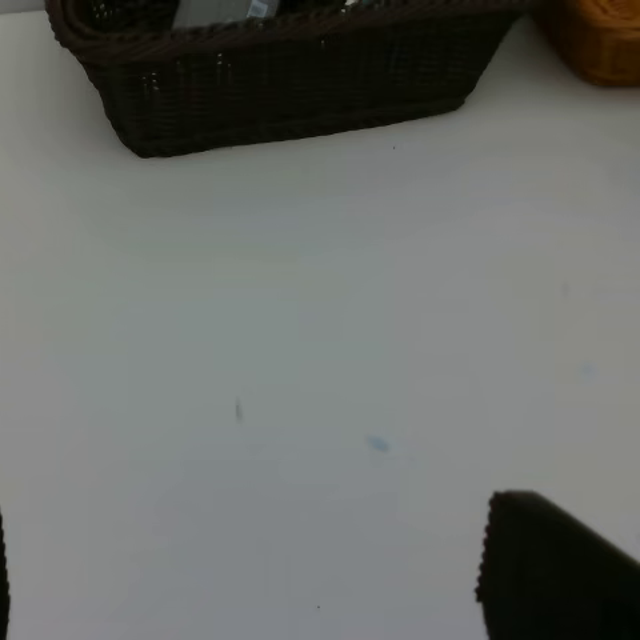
The distance from the gripper fingertips to the dark basket at pixel [294, 79] is what? [meters] Roughly is fine.
Answer:
0.43m
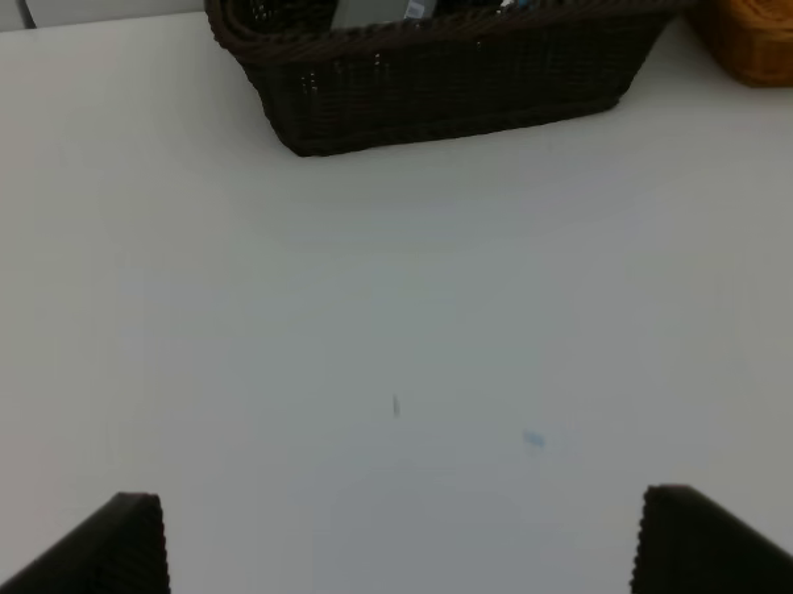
The distance from the gripper fingertips to the dark basket at pixel [451, 86] is what? [meters] Roughly is fine.
Answer:
0.44m
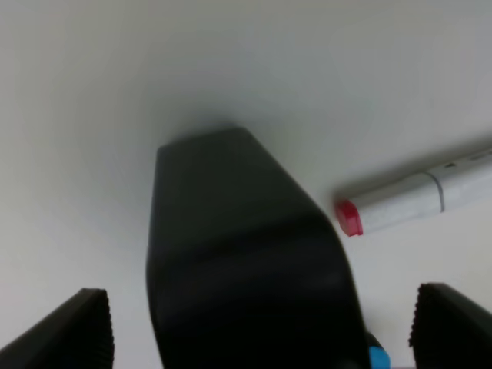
The distance from the gripper fingertips to the marker at pixel [415, 196] is what? [meters] Roughly is fine.
Answer:
0.08m
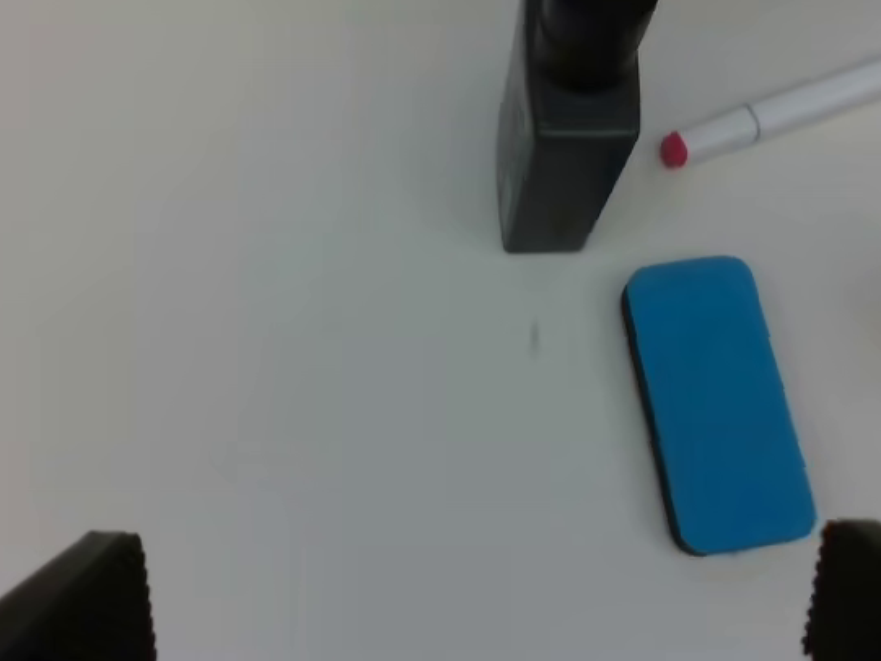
The distance from the gripper fingertips to the pump bottle at pixel [570, 163] is what? [meters] Roughly is fine.
Answer:
0.22m
